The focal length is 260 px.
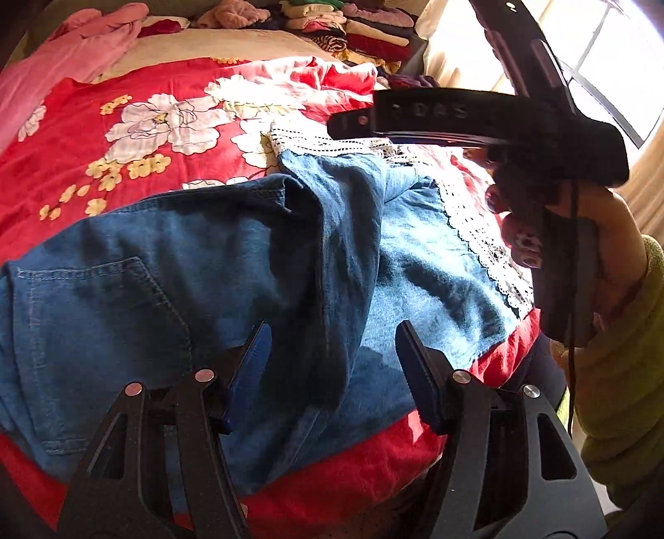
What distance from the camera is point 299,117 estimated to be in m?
0.315

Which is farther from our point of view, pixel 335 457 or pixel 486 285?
pixel 486 285

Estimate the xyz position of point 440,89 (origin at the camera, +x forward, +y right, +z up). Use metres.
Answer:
(0.078, 0.044, 0.070)

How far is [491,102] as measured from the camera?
0.070 m

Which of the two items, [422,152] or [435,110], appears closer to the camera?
[435,110]

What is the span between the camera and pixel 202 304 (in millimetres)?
130

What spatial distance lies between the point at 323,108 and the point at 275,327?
0.382 m

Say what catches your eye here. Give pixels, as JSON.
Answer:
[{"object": "red floral bedspread", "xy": [124, 137]}, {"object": "bright window", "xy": [601, 62]}]

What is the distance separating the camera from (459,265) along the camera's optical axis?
23.1cm

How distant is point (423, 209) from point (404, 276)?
4.28 inches

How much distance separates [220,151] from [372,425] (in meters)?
0.261

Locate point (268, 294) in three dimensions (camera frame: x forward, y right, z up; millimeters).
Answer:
(141, -35, -16)

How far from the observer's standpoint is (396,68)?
1.419 m

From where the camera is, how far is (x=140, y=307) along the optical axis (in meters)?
0.113

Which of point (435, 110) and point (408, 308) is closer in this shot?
point (435, 110)

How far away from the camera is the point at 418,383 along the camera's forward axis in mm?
84

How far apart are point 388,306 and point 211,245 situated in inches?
4.99

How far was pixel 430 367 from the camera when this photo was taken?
0.081 meters
